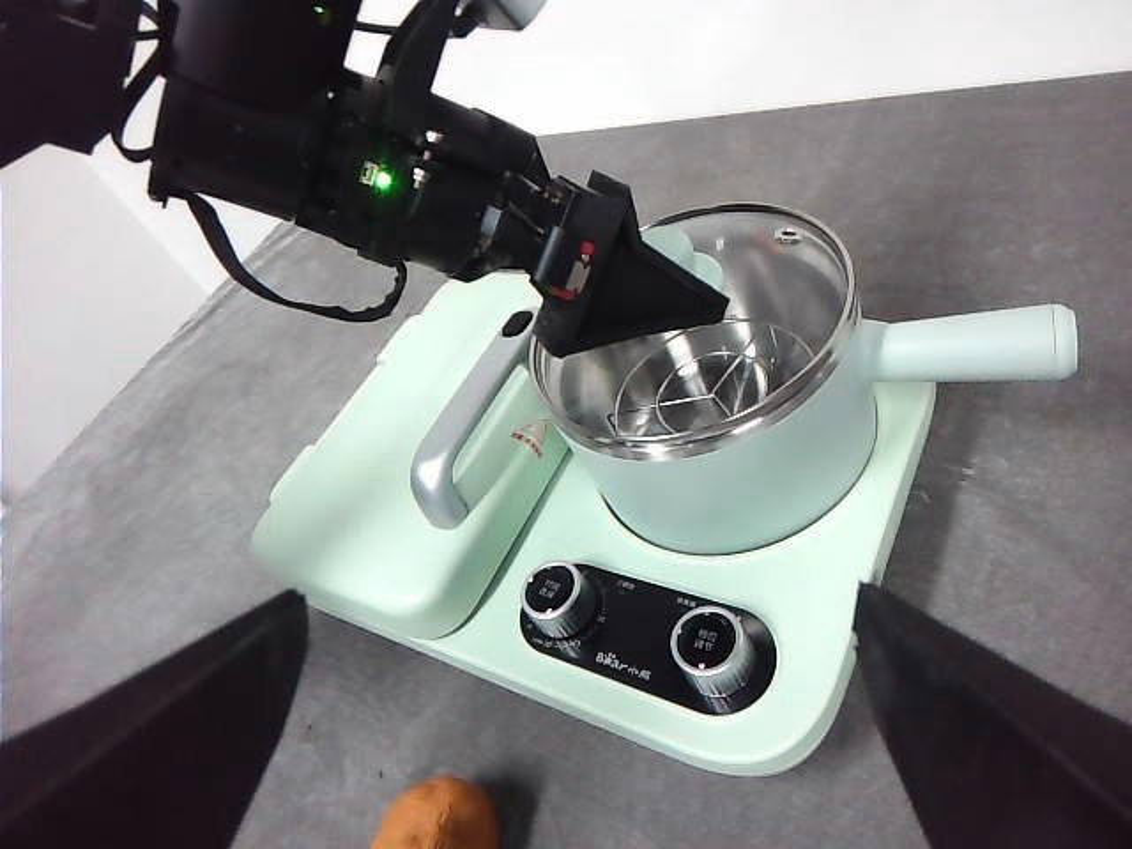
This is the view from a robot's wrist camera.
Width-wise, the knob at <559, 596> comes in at 3.7 cm.
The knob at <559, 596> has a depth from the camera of 38.7 cm.
